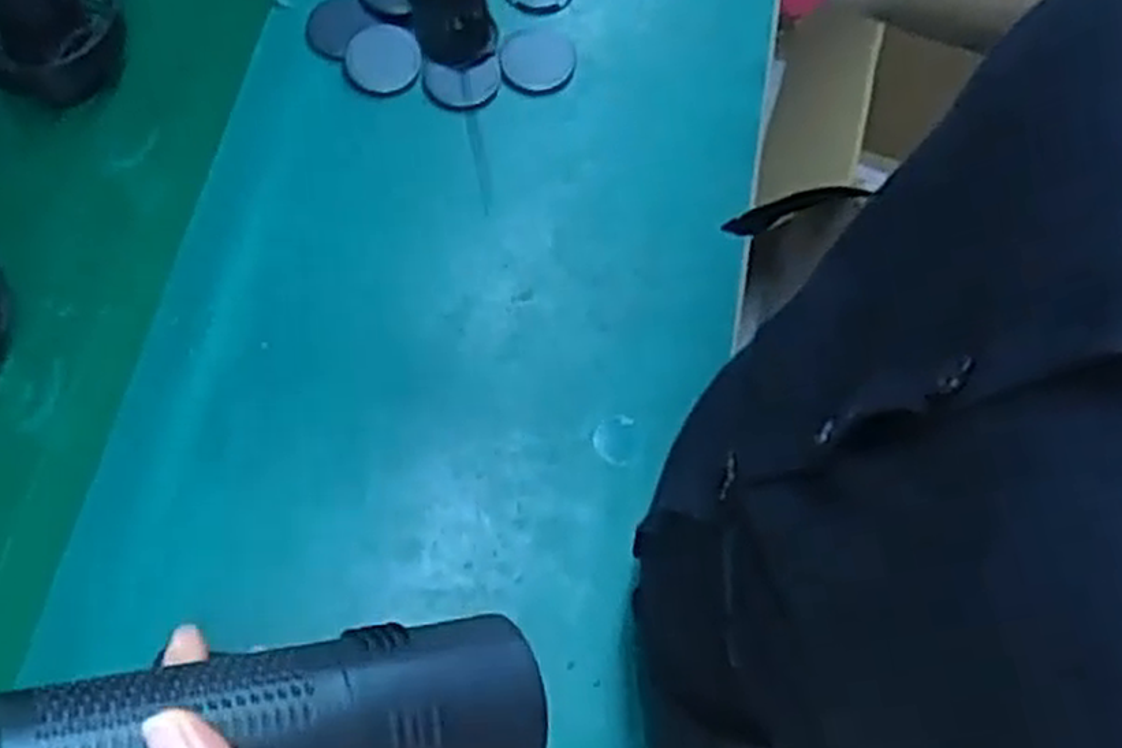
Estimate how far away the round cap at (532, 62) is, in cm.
71.2
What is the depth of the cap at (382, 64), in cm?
70.7
